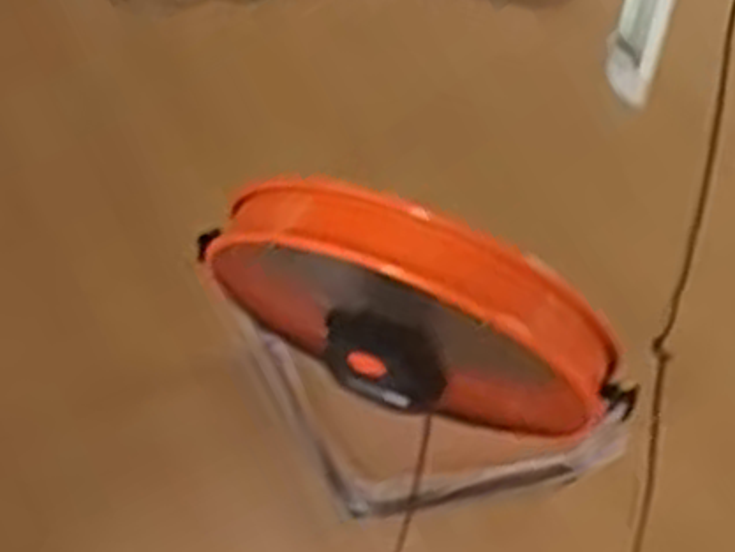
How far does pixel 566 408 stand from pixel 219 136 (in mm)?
879

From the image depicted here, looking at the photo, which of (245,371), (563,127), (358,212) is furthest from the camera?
(563,127)

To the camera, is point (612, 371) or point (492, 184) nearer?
point (612, 371)

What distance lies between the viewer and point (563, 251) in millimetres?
2600

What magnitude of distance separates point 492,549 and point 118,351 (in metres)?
0.761

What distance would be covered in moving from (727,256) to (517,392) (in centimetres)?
123.0

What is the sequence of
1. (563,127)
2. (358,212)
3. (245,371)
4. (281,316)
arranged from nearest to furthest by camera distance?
(358,212), (281,316), (245,371), (563,127)

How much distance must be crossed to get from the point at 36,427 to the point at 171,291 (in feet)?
1.094

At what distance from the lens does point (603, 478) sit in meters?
1.744

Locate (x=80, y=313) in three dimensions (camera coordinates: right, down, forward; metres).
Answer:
(-0.493, 0.064, 2.137)

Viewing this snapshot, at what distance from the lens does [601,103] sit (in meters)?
2.471

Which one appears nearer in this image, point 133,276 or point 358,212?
point 358,212

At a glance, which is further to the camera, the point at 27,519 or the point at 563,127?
the point at 563,127

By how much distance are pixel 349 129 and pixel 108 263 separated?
0.517 meters

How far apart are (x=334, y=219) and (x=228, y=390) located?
2.094 feet

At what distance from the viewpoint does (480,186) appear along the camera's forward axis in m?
2.514

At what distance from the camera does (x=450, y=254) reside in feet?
4.897

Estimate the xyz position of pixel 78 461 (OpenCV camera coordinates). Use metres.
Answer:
(-0.491, 0.315, 2.119)

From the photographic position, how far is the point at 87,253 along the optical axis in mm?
2127

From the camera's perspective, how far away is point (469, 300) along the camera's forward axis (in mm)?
1482

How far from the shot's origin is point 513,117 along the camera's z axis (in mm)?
2475

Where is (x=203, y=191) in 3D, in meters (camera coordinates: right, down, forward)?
(-0.290, -0.150, 2.206)

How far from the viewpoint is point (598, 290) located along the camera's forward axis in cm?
263.7
